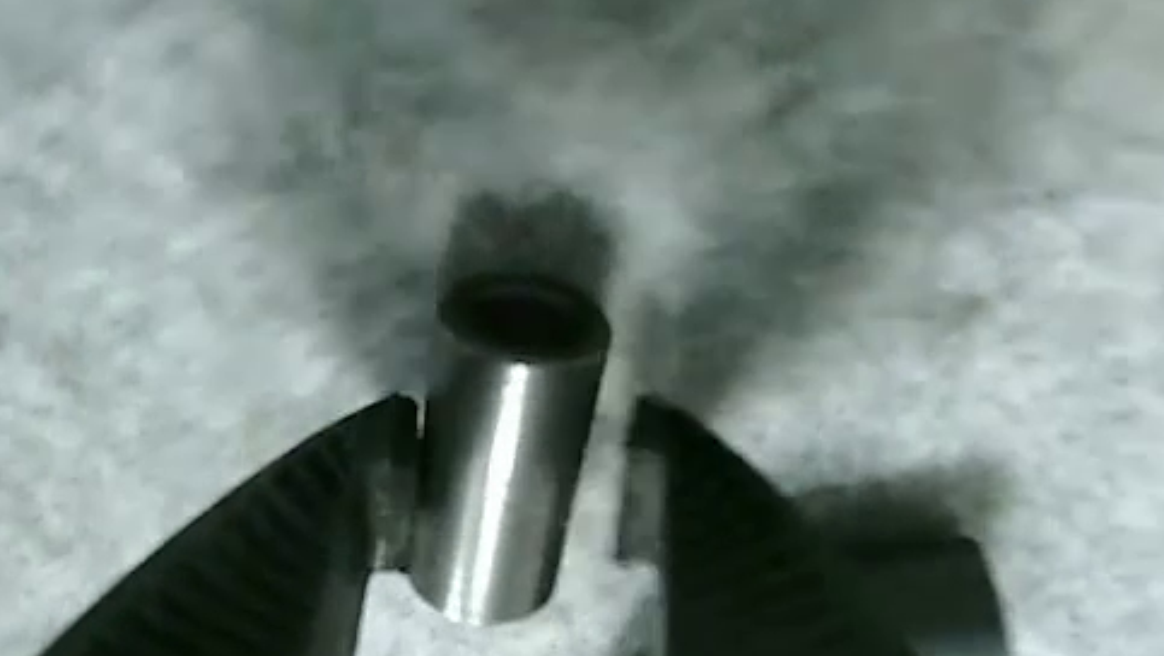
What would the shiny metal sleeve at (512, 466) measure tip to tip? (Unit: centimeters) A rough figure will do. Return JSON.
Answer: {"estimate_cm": 4}
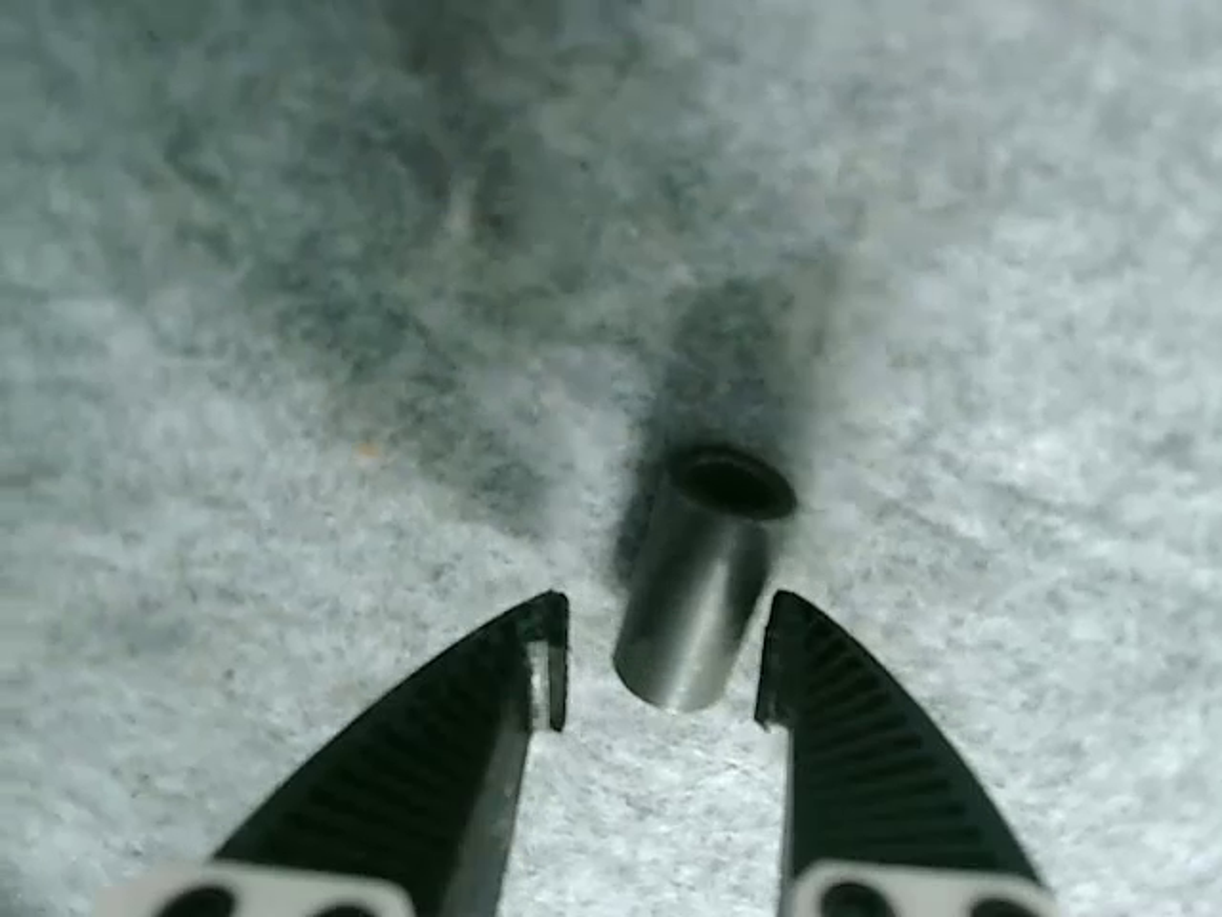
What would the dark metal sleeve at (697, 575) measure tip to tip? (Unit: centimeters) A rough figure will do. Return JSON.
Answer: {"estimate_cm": 4}
